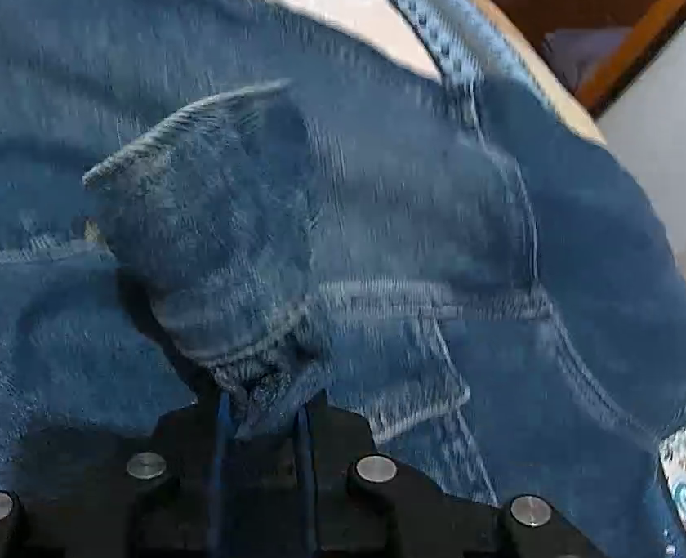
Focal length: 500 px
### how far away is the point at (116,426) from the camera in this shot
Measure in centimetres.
Around 11.9 centimetres.

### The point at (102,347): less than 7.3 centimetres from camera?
no

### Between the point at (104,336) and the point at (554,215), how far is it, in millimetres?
Roughly 193 millimetres.

